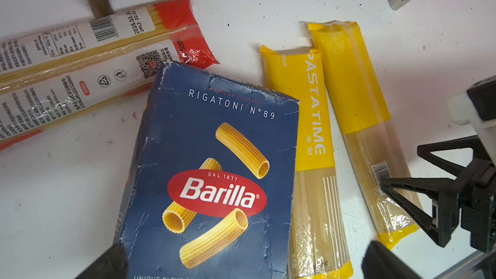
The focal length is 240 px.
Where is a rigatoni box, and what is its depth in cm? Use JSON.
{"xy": [202, 227], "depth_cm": 19.5}
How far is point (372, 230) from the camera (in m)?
0.327
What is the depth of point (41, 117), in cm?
21.4
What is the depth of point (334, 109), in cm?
32.6
